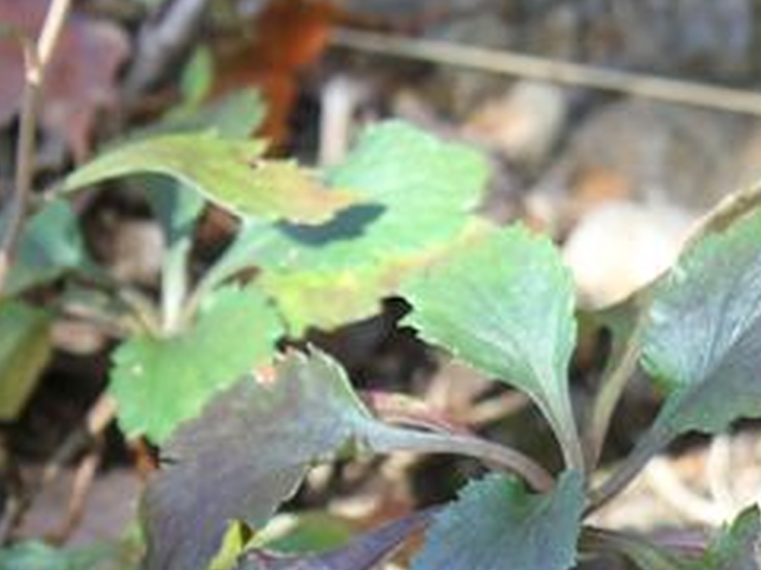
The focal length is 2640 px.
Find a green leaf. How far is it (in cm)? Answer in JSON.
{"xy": [252, 457], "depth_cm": 34.7}
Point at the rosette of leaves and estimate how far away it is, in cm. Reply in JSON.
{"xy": [518, 533], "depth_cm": 33.1}
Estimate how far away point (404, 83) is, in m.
0.512
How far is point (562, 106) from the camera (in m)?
0.518
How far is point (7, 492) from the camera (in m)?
0.428
